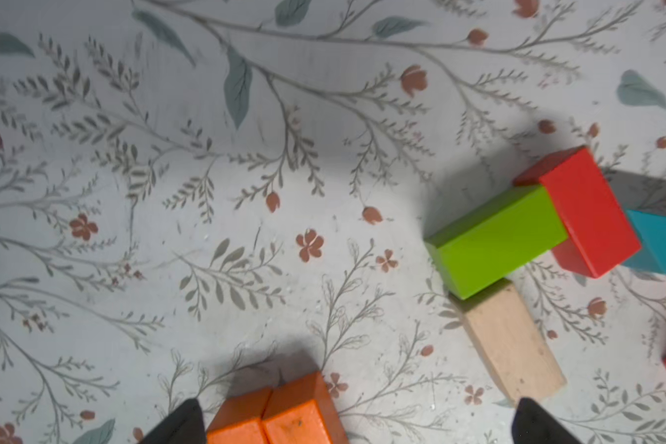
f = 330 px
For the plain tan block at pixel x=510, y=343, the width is 3.1 centimeters.
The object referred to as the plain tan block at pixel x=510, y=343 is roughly 6.1 centimeters long.
